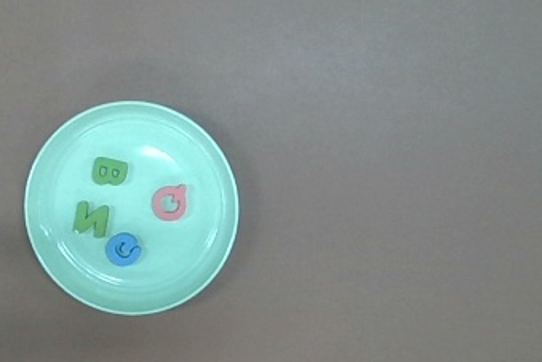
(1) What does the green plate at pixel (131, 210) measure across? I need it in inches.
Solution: 7.7in.
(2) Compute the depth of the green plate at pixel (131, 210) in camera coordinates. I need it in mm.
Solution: 592mm.
